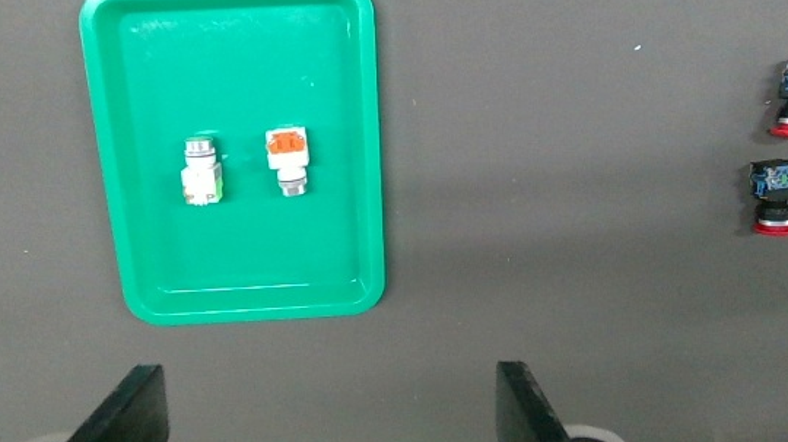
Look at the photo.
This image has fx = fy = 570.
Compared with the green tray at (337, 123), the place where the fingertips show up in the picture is lower.
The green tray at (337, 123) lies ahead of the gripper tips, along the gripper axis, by 0.406 meters.
